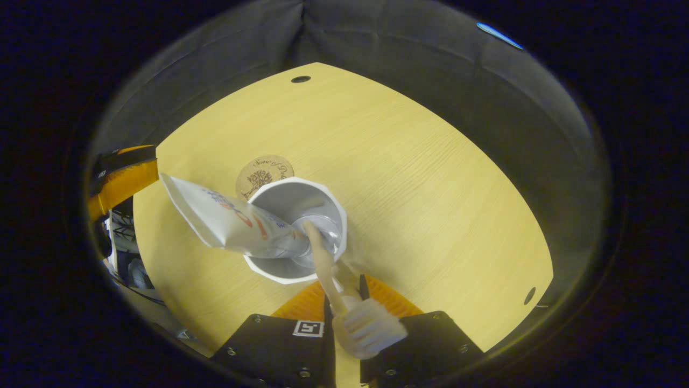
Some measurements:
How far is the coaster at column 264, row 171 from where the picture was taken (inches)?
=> Its depth is about 9.6 inches.
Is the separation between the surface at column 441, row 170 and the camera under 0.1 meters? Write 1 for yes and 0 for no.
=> 0
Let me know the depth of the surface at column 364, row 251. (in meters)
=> That's 0.206 meters.
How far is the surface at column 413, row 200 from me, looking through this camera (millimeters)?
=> I'd say 228 millimeters.
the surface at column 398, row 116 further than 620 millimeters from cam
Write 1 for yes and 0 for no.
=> 0
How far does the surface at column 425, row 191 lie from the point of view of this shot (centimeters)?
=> I'd say 23.2 centimeters.
